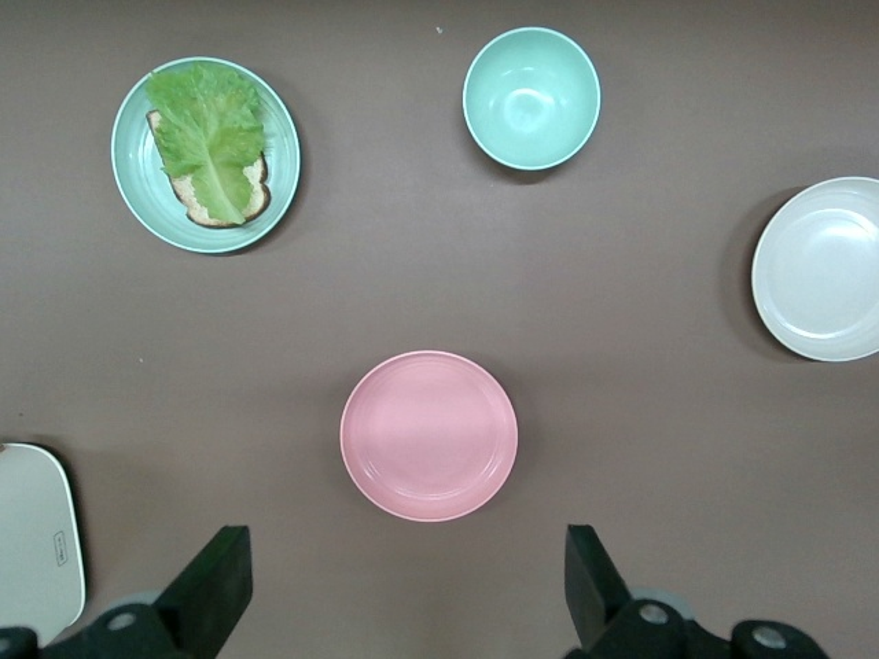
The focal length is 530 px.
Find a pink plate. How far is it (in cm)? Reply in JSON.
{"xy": [429, 422], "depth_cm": 61.0}
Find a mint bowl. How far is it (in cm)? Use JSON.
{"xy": [532, 89], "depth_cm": 55.6}
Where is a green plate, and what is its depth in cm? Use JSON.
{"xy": [144, 186], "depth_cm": 57.1}
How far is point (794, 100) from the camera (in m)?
0.559
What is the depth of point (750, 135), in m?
0.565
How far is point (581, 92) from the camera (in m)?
0.544
